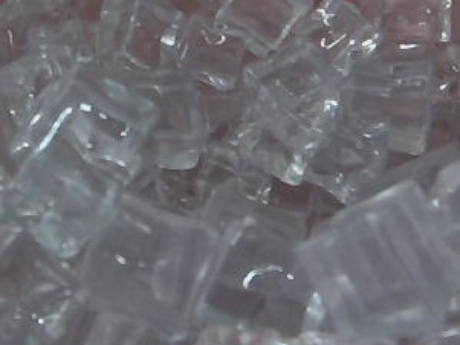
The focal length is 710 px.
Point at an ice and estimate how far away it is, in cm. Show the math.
Location: (385, 274)
Endpoints: (351, 207), (419, 333)
Size in pixels = √((419 - 351)² + (333 - 207)²) = 143 px
Physical size ≈ 2.6 cm
Depth = focal length × physical size / size in pixels = 710 × 2.6 / 143 = 12.9 cm
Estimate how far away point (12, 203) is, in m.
0.14
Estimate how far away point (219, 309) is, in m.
0.14
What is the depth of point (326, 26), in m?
0.22
